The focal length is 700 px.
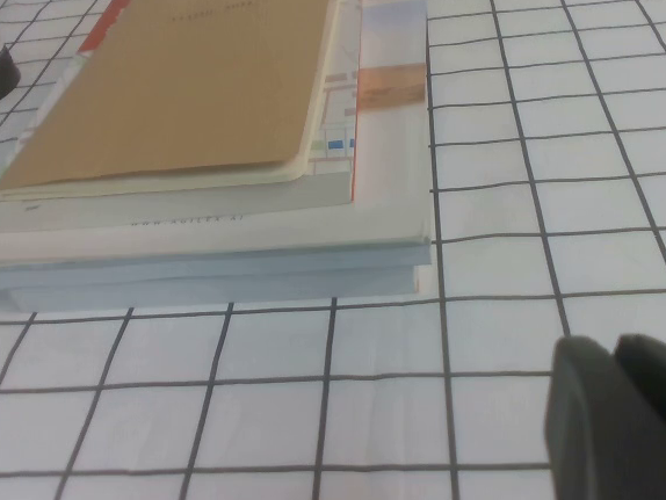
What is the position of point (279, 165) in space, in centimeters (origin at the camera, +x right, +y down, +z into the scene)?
(-2.5, -3.9, 32.5)

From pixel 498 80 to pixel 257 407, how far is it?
27.3 centimetres

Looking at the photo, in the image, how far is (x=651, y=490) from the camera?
7.0cm

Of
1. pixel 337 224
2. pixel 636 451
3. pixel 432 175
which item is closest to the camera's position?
pixel 636 451

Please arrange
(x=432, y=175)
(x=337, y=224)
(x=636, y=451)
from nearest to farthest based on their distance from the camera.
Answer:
(x=636, y=451)
(x=337, y=224)
(x=432, y=175)

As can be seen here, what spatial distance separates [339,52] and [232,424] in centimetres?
23.3

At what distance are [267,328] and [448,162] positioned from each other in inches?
5.73

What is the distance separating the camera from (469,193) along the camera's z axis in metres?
0.373

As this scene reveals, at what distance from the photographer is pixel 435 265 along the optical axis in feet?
1.101

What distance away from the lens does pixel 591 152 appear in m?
0.383

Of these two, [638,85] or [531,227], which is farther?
[638,85]

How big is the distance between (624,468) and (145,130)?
33.4 centimetres

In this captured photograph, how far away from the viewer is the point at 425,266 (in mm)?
320

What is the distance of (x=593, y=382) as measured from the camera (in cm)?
9.5

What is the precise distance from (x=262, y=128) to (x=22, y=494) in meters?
0.194

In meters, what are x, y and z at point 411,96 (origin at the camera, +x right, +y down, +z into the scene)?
(0.043, -0.085, 0.387)

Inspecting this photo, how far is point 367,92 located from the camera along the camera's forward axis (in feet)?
1.304

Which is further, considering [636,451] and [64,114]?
[64,114]

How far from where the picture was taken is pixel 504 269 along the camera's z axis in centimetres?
32.7

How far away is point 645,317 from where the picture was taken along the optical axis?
0.294m

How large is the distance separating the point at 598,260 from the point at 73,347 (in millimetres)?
250

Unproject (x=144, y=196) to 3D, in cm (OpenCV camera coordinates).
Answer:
(-9.0, -2.6, 33.7)
